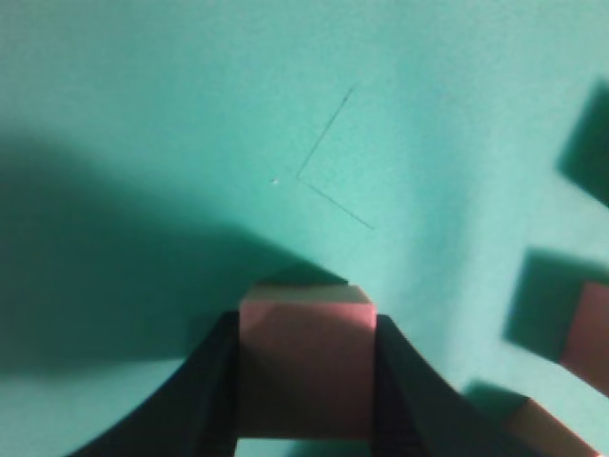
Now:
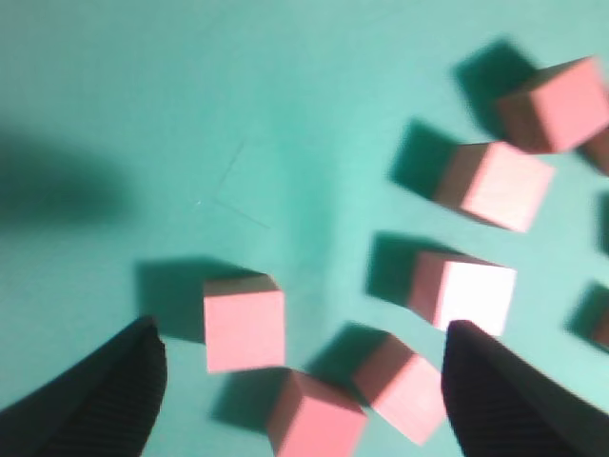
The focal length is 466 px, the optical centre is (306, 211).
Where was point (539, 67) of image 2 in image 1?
out of view
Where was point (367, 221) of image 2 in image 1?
[520, 232]
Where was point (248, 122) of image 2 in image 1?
[362, 62]
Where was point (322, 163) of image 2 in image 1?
[465, 137]
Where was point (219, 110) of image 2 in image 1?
[319, 40]
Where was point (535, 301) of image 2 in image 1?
out of view
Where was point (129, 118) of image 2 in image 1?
[179, 40]
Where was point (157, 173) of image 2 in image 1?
[215, 133]
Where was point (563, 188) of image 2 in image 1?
out of view
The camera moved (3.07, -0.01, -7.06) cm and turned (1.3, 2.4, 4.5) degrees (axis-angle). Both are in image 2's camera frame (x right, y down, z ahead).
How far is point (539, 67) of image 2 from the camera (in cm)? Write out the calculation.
In image 1: out of view, so can't triangulate
Depth ~ 22.5 cm
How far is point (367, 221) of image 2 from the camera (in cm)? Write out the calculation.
In image 1: (520, 232)
Lens distortion: small
Without the rotation = (520, 232) rotated by (-1.3, -2.4, -4.5) degrees = (498, 226)
Shift in x = 498 - 367 = 131 px
Pixels from centre = 498 - 306 = 192 px
Depth = (focal length * move right - pixels from centre * move ahead) / shift = (466 * 3.07 - 192 * (-7.06)) / 131 = (1430.62 - (-1355.52)) / 131 = 2786.14 / 131 = 21.3 cm
